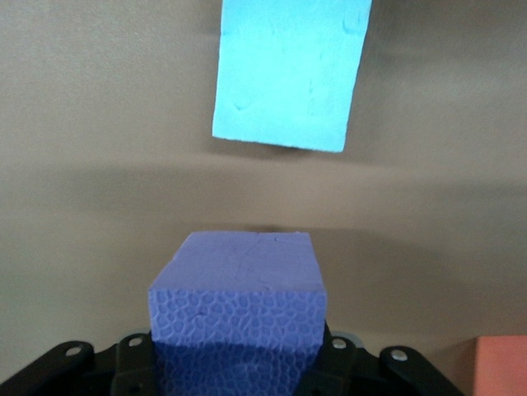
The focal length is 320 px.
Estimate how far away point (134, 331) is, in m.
0.244
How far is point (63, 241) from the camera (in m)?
0.227
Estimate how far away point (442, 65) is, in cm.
17.9
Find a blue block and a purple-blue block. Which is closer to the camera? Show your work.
Blue block: pixel (290, 53), depth: about 12.8 cm
Purple-blue block: pixel (239, 300), depth: about 10.3 cm
Comparison: 10.3 < 12.8
Answer: purple-blue block
